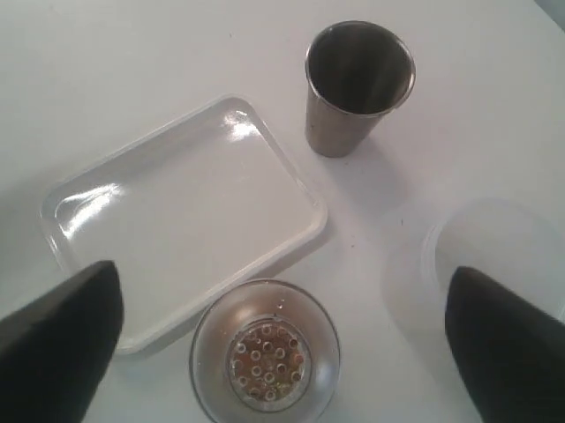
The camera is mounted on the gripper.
* **lateral correction for the tray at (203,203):** left
* **approach-axis distance from the fingertips to the tray (inches):** 11.9
